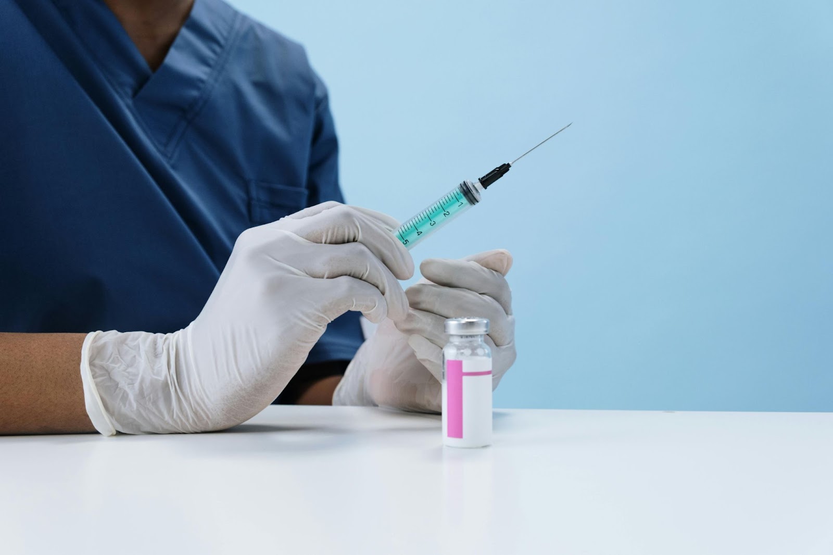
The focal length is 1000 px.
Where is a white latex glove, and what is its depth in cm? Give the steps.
Pixel: (248, 324)
Endpoints: (93, 421), (395, 224)
Size in the image = sqrt((395 - 93)^2 + (421 - 224)^2) = 361 px
Real size: about 17.7 cm
Depth = focal length * real size / size in the image = 1000 * 17.7 / 361 = 49.0 cm
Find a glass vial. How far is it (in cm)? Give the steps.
Pixel: (466, 384)
Endpoints: (466, 317), (467, 446)
Size in the image = sqrt((467 - 466)^2 + (446 - 317)^2) = 129 px
Real size: about 5.9 cm
Depth = focal length * real size / size in the image = 1000 * 5.9 / 129 = 45.7 cm
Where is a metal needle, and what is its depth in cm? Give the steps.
Pixel: (541, 143)
Endpoints: (509, 164), (571, 123)
Size in the image = sqrt((571 - 509)^2 + (164 - 123)^2) = 74 px
Real size: about 3.8 cm
Depth = focal length * real size / size in the image = 1000 * 3.8 / 74 = 51.4 cm
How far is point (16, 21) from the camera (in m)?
0.590
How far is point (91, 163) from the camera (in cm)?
60.0
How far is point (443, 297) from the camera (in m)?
0.535
